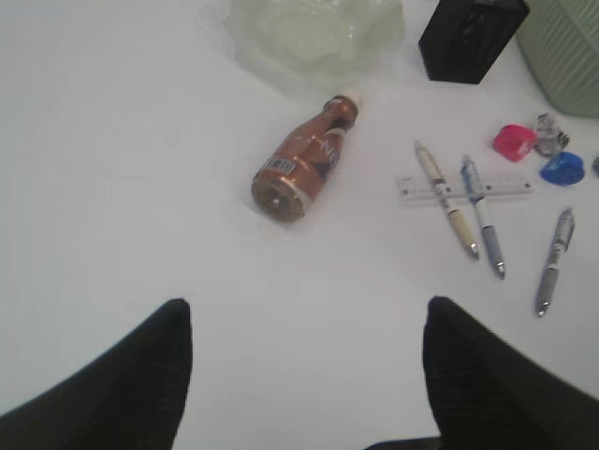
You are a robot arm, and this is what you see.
Point x=477, y=374 and point x=66, y=164: how much farther off is the second one? In centimeters, please.
33.0 cm.
Calculate the distance from point x=480, y=380 to point x=477, y=374. In centimeters, please.
0.1 cm.
Say the depth of point x=480, y=380. In centimeters, please.
8.7 cm.
depth from camera for point x=444, y=206
In centimeters, please.
48.0 cm.
Camera-to-point x=377, y=52 range? In centimeters, please.
53.9 cm.
Could you check if point x=32, y=373 is closer to the camera than 64 cm? Write 1 for yes and 0 for no.
1
